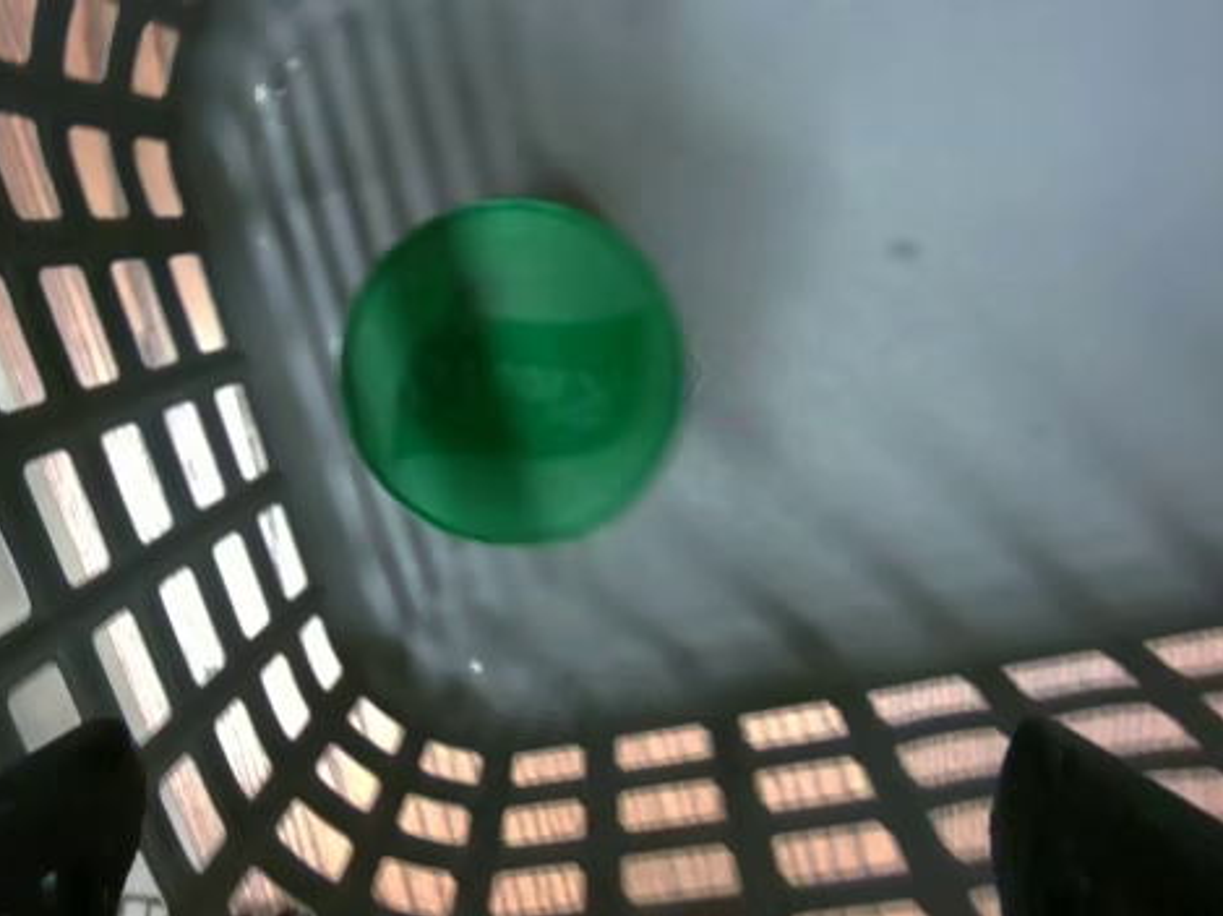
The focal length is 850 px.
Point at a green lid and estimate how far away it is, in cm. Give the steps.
Position in the image: (512, 351)
Endpoints: (512, 199), (512, 541)
Size in the image = 541 - 199 = 342 px
Actual size ~ 6.3 cm
Depth = focal length * actual size / size in the image = 850 * 6.3 / 342 = 15.7 cm
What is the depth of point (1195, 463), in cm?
22.8
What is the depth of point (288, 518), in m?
0.242
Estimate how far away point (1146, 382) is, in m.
0.225
